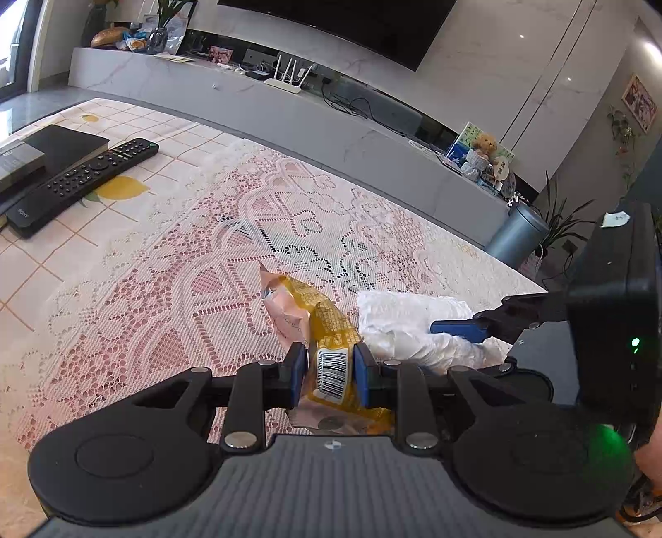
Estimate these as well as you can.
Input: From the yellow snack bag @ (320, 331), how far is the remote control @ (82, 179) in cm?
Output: 29.0cm
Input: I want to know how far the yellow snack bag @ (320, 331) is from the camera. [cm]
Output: 15.3cm
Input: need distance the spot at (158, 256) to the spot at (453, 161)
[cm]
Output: 183.2cm
